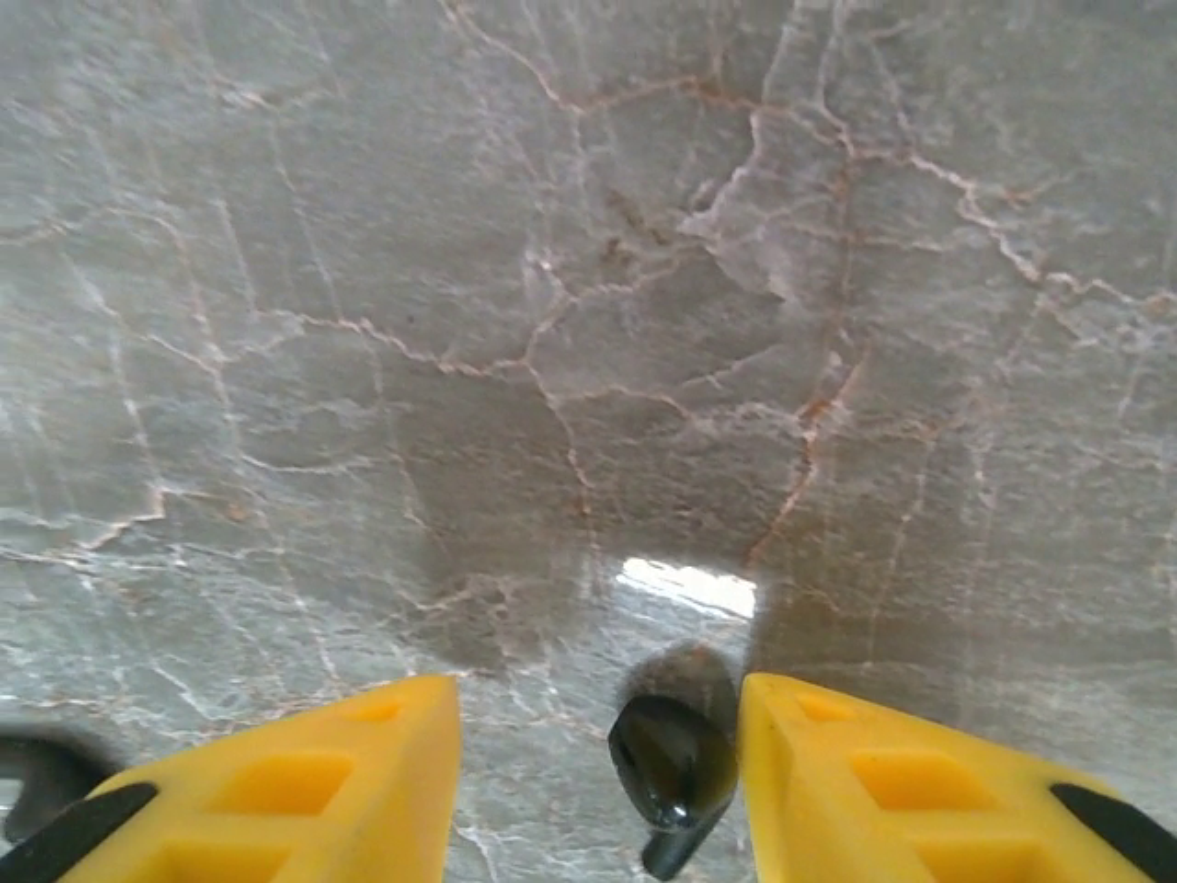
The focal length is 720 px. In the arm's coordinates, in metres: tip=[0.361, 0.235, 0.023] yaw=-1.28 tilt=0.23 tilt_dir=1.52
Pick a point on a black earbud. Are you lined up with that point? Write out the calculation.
Black earbud: pixel (672, 755)
Spot straight below the gripper: (605, 684)
Offset right in the image ≈ 0.010 m
Offset up in the image ≈ -0.005 m
Image right, in the arm's axes = (cos(yaw), sin(yaw)) = (cos(-1.28), sin(-1.28)) = (0.287, -0.958)
Image up, in the arm's axes = (-sin(yaw), cos(yaw)) = (0.958, 0.287)
Move = offset right × image right + offset up × image up = 0.010 × (0.287, -0.958) + (-0.005) × (0.958, 0.287) = (-0.002, -0.011) m
Target = tip + move = (0.361, 0.235) + (-0.002, -0.011) = (0.359, 0.224) m
Length of the move = √((-0.002)² + (-0.011)²) = 0.011 m
Lined up (within 0.02 m)? 0.011 < 0.02, so yes
